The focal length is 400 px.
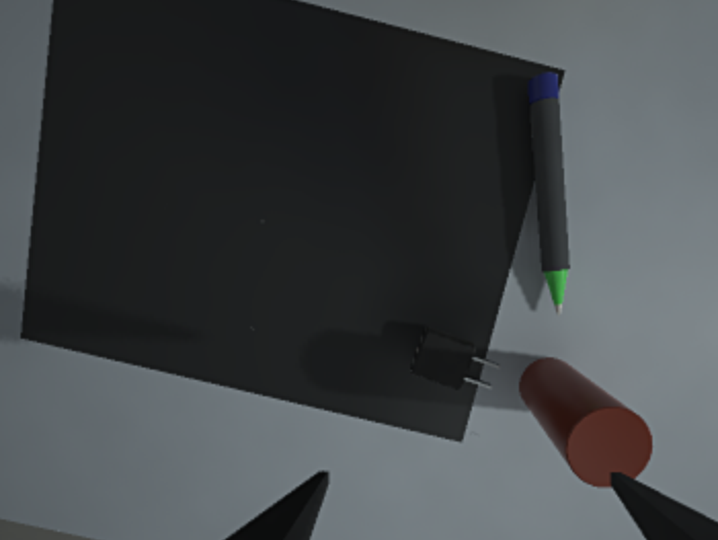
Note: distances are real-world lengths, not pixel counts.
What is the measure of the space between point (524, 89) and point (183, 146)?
18.7 centimetres

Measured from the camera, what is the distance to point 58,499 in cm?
26.9

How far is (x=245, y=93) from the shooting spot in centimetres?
24.0

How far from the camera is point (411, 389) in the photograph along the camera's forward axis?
0.229 meters

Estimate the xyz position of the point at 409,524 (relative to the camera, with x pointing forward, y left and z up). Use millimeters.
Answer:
(232, -32, -160)

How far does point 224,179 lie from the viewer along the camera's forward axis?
0.244 m

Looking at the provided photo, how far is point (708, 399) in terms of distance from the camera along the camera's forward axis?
0.658ft

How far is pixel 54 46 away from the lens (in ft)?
0.841

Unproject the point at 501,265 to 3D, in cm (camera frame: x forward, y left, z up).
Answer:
(21.9, -8.2, 0.2)

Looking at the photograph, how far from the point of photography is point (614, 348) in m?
0.209

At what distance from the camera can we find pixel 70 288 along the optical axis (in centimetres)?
26.1

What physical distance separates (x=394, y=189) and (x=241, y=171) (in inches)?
3.37
